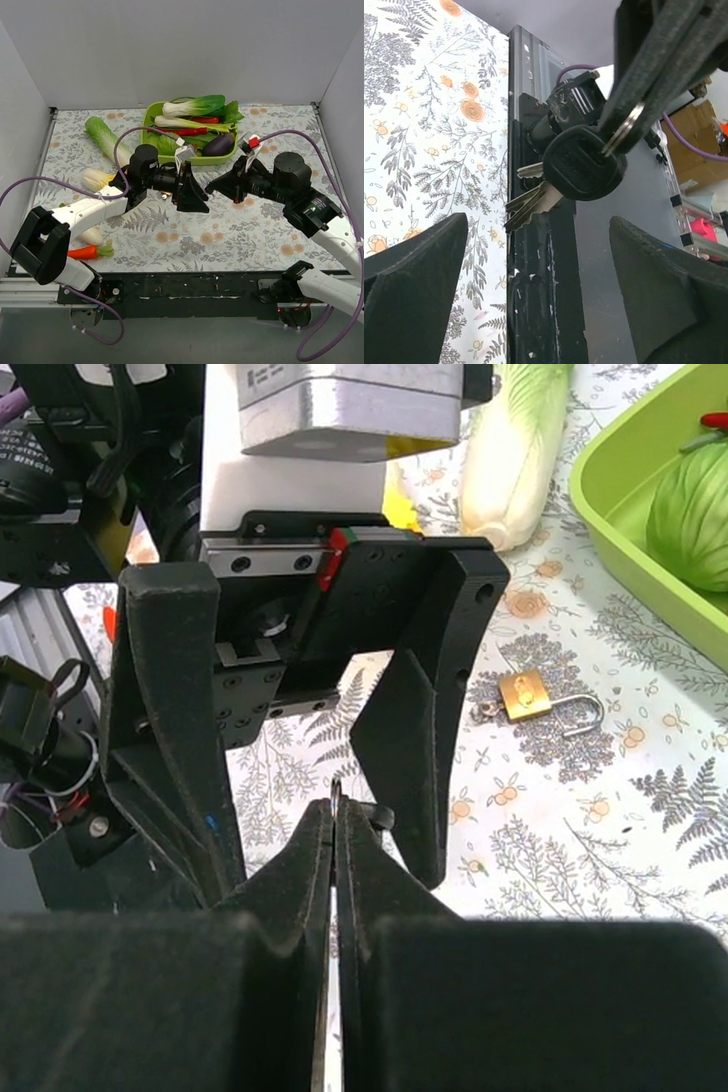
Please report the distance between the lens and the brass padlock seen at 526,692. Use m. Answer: ~0.449 m
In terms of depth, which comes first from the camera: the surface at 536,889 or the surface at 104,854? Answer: the surface at 536,889
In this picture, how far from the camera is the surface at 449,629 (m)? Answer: ~0.198 m
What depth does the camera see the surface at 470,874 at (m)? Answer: ~0.412 m
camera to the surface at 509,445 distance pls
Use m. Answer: ~0.484 m
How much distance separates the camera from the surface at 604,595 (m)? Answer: ~0.478 m
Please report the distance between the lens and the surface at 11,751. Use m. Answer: ~0.445 m
